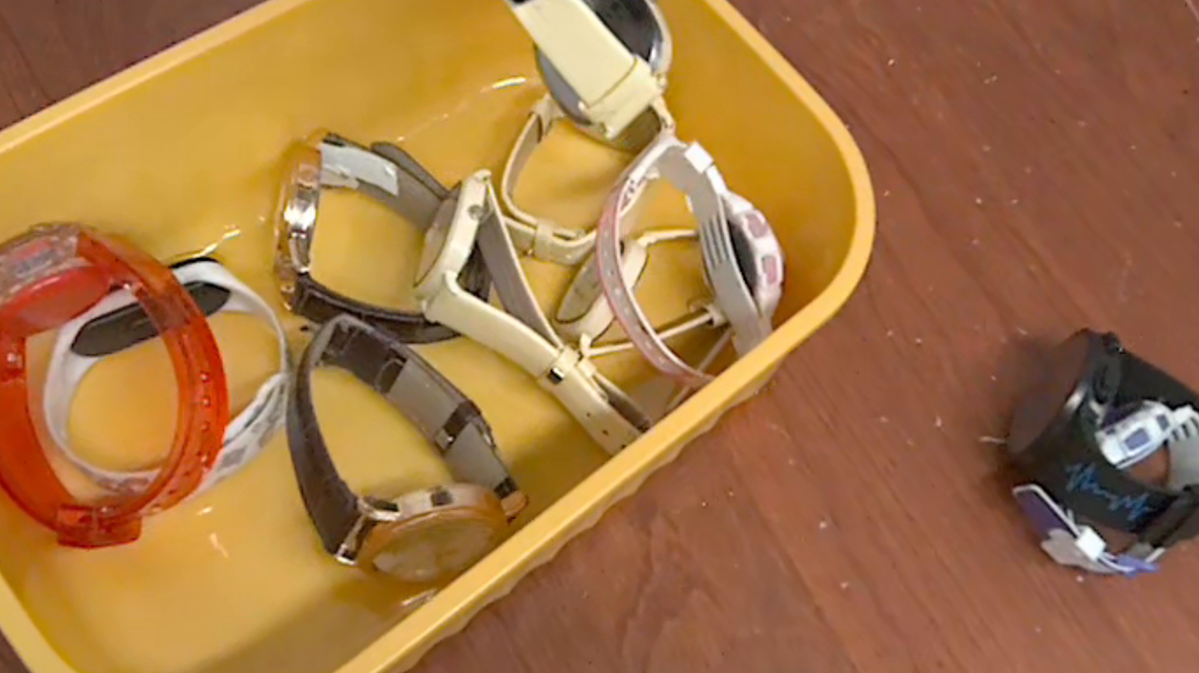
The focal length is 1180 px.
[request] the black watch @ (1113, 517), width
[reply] Probably around 2.4 in.
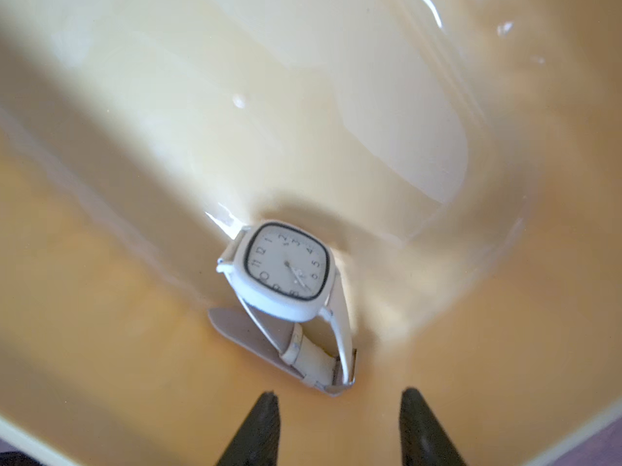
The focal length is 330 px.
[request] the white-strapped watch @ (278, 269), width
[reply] Probably around 2.3 in.
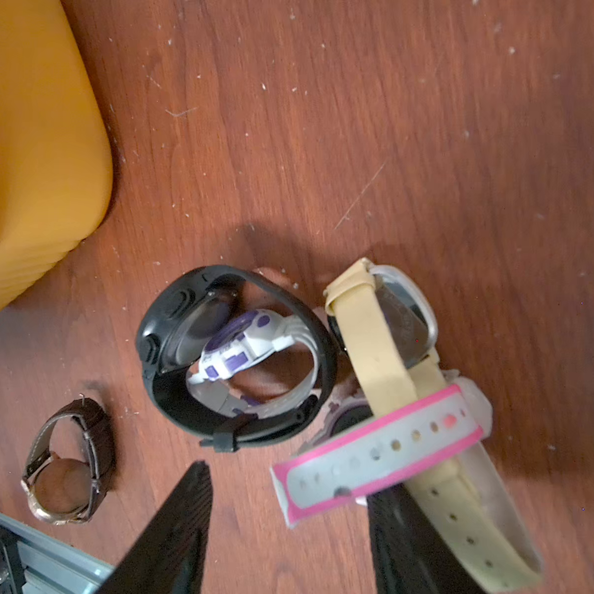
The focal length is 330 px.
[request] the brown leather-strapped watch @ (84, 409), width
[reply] Probably around 2.1 in.
